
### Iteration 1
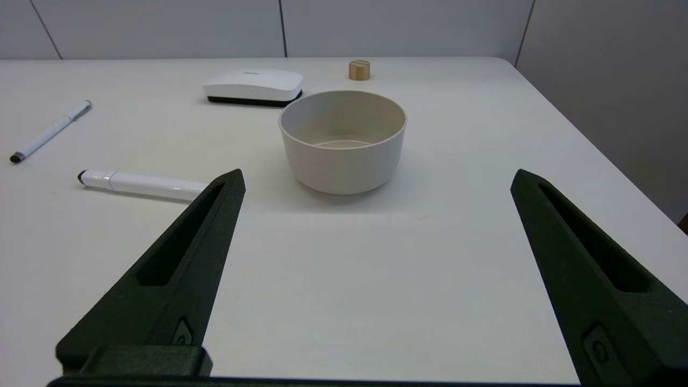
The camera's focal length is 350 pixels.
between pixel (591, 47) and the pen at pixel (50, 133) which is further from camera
pixel (591, 47)
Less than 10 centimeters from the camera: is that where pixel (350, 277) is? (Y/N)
N
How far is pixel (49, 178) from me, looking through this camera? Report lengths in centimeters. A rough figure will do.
31 centimeters

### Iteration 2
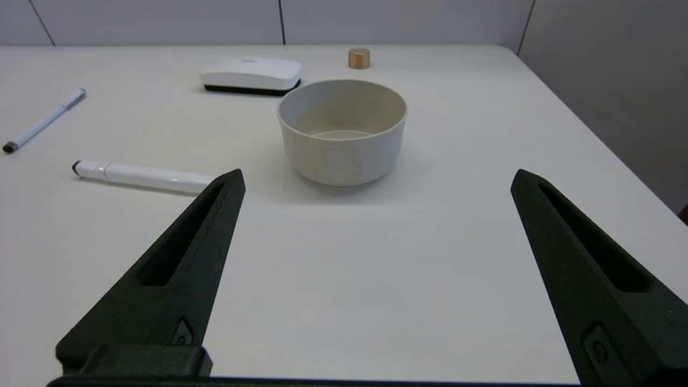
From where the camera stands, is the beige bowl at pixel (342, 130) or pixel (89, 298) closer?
pixel (89, 298)
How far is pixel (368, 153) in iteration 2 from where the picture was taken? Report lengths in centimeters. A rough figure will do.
25 centimeters
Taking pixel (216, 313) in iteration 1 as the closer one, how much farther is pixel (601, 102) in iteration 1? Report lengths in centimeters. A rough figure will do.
43 centimeters
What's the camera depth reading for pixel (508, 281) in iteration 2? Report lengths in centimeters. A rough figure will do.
21 centimeters
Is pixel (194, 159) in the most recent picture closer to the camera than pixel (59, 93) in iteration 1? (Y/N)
Y
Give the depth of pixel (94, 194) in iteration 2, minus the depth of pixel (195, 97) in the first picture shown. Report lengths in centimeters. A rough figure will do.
-19 centimeters
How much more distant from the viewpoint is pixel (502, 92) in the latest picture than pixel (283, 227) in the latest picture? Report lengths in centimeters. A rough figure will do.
18 centimeters
